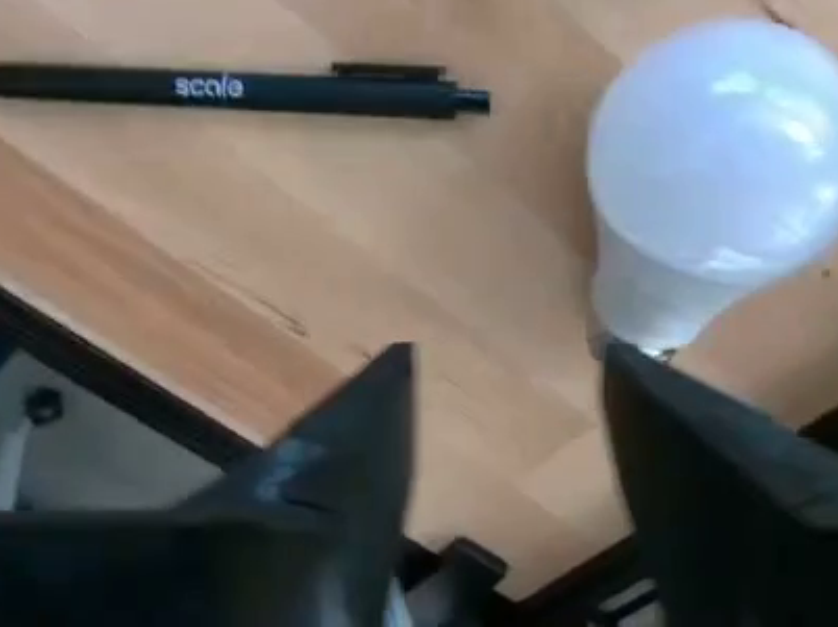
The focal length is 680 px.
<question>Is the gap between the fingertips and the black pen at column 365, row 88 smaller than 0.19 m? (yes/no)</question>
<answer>yes</answer>
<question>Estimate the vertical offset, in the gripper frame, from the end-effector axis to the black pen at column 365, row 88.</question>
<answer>up 0.034 m</answer>
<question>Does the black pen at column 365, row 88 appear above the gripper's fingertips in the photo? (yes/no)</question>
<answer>yes</answer>
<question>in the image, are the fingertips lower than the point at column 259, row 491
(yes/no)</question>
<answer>no</answer>
